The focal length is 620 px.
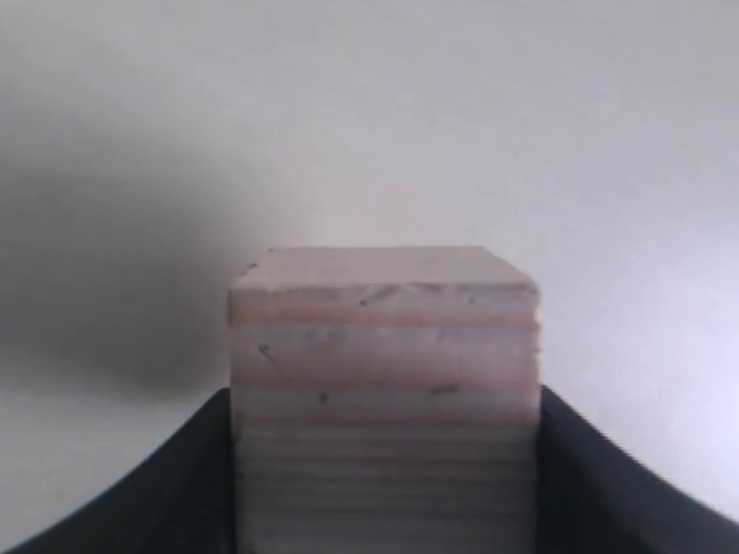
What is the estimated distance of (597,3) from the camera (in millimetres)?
188

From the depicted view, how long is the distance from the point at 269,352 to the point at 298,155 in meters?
0.085

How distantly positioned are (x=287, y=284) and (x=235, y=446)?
26mm

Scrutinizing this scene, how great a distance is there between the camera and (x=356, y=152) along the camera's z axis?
169mm

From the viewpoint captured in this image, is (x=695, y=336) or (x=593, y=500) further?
(x=695, y=336)

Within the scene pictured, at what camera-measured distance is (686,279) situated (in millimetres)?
211

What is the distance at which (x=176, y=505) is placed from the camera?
7.7 centimetres

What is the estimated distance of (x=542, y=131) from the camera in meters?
0.187

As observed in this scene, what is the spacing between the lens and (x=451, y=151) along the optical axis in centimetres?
17.8

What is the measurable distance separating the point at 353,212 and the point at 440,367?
0.282ft

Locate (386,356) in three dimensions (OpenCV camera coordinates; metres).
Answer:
(0.003, 0.012, 0.091)

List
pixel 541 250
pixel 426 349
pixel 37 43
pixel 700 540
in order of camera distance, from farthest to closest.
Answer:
pixel 541 250 > pixel 37 43 > pixel 426 349 > pixel 700 540

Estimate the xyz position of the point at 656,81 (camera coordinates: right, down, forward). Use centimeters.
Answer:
(9.2, -6.3, 19.9)

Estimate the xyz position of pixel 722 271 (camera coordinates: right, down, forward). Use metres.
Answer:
(0.123, -0.002, 0.216)

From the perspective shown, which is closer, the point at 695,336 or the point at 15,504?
the point at 15,504

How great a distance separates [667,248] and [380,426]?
15.4 cm

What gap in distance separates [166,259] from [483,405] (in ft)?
0.314

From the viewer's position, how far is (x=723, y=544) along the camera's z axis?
66 mm

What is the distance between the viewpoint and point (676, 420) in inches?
8.52

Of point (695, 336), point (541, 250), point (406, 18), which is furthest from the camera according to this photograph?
point (695, 336)

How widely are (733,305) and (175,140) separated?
0.193 metres

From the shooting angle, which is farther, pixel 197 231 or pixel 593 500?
pixel 197 231

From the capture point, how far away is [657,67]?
19.8 cm
